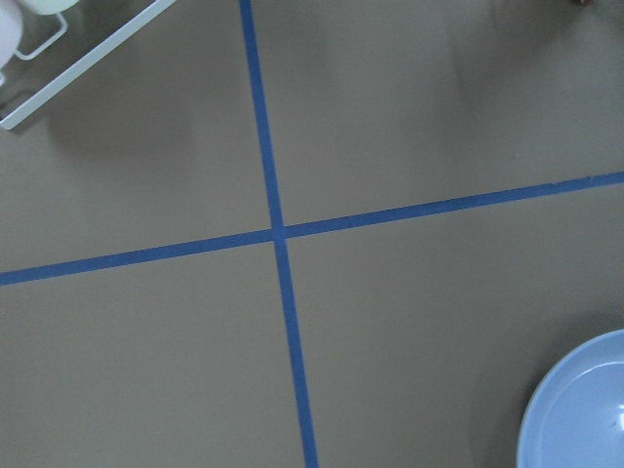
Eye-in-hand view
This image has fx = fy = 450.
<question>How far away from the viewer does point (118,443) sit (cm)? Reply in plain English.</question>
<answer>Judging by eye, point (118,443) is 34.7 cm from the camera.</answer>
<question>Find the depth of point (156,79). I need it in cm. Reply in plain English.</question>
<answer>In this image, the depth of point (156,79) is roughly 37.6 cm.</answer>
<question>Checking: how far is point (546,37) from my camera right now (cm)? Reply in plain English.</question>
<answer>The distance from the camera to point (546,37) is 39.5 cm.</answer>
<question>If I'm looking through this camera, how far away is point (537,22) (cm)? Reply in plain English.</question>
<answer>Measured from the camera, point (537,22) is 39.6 cm away.</answer>
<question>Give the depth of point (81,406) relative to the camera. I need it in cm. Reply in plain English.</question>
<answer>The distance between the camera and point (81,406) comes out to 34.8 cm.</answer>
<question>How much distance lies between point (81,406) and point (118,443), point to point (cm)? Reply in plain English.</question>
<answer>distance from point (81,406) to point (118,443) is roughly 4.0 cm</answer>
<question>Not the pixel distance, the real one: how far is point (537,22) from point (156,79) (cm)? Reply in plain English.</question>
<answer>The straight-line distance between point (537,22) and point (156,79) is 33.2 cm.</answer>
